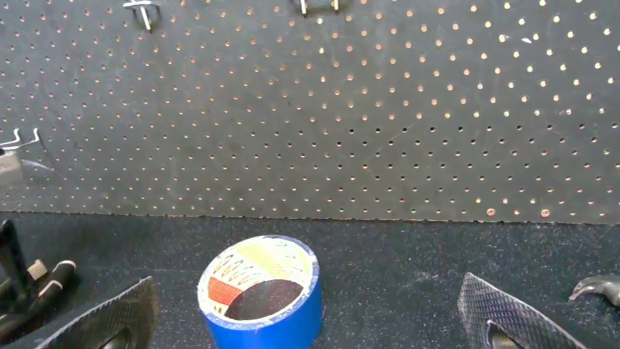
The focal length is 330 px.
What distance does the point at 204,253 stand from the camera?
1.118 feet

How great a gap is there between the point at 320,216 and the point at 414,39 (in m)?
0.20

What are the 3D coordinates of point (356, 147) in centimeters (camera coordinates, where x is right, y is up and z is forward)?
(4.7, 2.7, 33.0)

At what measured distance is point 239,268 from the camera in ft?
0.89

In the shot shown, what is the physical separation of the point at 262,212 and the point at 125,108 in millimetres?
188

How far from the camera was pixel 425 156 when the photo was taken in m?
0.32

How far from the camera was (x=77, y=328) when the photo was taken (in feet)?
0.22

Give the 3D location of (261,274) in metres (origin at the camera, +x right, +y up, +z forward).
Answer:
(-0.043, -0.088, 0.287)

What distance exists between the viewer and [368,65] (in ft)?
0.97

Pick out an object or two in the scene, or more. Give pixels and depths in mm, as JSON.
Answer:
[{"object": "glossy blue tape roll", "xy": [266, 335], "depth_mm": 207}]

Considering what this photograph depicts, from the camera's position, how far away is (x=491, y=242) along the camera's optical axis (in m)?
0.32

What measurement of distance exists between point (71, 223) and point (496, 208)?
50.3cm

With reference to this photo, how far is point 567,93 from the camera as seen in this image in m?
0.28

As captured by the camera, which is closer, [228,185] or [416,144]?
[416,144]

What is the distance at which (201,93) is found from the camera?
333mm

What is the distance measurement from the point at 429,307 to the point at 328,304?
0.266ft

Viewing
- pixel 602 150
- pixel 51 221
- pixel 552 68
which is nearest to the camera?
pixel 552 68

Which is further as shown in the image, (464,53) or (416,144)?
(416,144)
